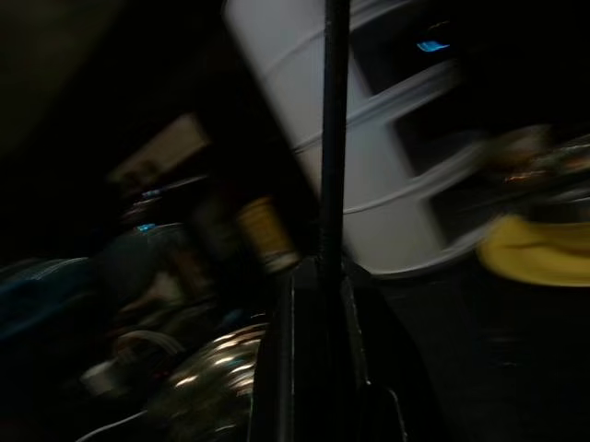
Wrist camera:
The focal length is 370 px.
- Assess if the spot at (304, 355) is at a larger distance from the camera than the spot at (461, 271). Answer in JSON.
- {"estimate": false}
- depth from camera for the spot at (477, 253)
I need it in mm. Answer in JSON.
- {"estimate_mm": 454}
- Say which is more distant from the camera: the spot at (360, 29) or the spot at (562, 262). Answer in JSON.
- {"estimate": "spot at (360, 29)"}
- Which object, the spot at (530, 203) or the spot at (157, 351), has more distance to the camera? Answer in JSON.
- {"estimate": "spot at (157, 351)"}
